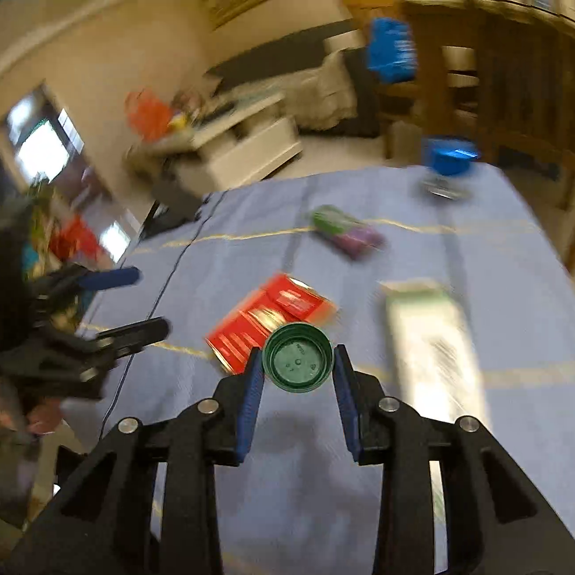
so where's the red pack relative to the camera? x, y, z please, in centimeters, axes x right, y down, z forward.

(-2.4, 2.7, 21.8)

